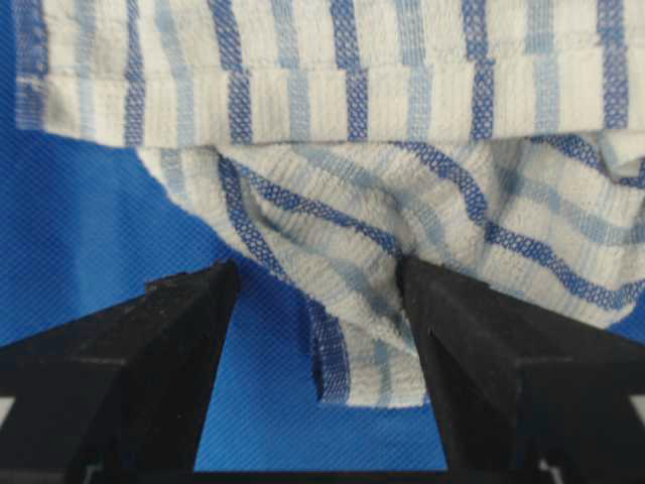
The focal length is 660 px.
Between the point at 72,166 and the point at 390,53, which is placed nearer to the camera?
the point at 390,53

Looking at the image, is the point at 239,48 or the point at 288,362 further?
the point at 288,362

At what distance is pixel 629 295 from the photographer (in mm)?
163

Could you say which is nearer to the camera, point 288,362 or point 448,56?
point 448,56

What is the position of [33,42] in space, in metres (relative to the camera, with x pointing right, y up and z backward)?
(-0.063, 0.046, -0.144)

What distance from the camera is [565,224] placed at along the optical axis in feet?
0.481

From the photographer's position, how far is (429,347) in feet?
0.465

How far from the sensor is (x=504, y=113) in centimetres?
13.5

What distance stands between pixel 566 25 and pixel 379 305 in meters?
0.075

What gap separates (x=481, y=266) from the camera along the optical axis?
6.29 inches

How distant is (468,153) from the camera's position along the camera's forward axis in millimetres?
137

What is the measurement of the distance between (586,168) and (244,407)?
0.330 feet

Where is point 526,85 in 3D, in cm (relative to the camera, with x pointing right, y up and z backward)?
(4.3, 3.4, -13.4)

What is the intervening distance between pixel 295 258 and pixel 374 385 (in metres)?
0.036

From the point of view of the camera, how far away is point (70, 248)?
0.545 feet

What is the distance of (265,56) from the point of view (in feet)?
0.441

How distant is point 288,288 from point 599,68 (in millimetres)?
86

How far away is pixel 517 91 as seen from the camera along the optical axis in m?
0.134

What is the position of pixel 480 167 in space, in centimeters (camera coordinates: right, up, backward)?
(3.4, 1.8, -13.8)
